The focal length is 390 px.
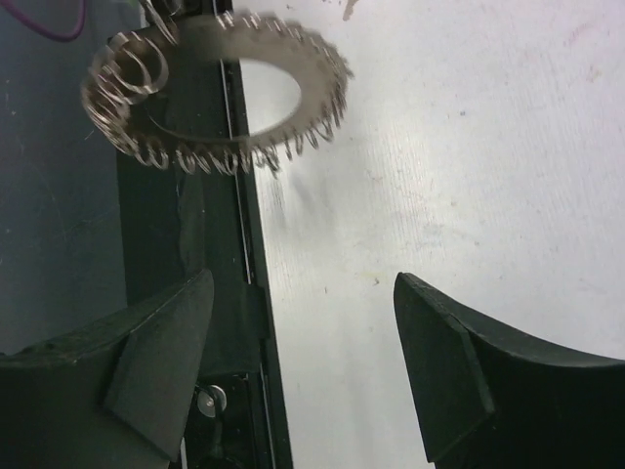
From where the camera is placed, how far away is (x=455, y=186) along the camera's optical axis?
0.37 m

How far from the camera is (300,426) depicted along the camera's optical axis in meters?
0.36

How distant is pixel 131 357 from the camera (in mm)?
81

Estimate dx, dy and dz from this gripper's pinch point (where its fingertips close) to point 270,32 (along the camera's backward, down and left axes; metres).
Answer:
(-0.013, -0.104, 0.014)

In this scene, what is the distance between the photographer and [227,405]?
1.205ft

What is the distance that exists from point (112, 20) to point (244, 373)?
450mm

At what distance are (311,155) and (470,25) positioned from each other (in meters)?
0.21

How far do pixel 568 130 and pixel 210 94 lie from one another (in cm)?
37.2

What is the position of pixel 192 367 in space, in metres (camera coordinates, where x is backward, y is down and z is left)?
(-0.125, 0.044, 0.039)

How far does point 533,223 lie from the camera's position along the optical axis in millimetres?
357

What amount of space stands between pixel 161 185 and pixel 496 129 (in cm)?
35.5

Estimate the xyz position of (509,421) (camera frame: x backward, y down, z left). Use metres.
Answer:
(-0.066, 0.033, -0.035)

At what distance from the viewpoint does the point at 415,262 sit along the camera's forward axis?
0.37m

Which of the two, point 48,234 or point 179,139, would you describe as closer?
point 179,139

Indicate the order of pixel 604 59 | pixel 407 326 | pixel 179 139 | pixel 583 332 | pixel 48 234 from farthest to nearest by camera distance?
pixel 48 234 → pixel 604 59 → pixel 583 332 → pixel 179 139 → pixel 407 326

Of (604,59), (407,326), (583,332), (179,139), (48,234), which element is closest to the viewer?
(407,326)

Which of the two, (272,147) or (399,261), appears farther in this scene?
(399,261)

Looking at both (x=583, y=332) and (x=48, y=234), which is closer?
(x=583, y=332)

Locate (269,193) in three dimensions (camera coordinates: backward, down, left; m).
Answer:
(-0.404, -0.041, 0.043)

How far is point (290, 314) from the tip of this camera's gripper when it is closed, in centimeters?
24.1

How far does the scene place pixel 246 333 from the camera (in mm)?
387

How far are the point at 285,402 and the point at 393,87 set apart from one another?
1.100ft

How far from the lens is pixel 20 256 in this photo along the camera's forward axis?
1.449 ft

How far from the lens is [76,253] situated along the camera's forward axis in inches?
16.93

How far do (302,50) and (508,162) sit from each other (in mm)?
275

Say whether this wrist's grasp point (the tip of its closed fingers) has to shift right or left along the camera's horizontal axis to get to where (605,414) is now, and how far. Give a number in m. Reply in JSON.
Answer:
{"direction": "right", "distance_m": 0.041}

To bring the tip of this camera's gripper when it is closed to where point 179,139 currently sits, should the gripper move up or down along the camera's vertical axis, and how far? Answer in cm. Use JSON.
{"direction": "up", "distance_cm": 7.1}
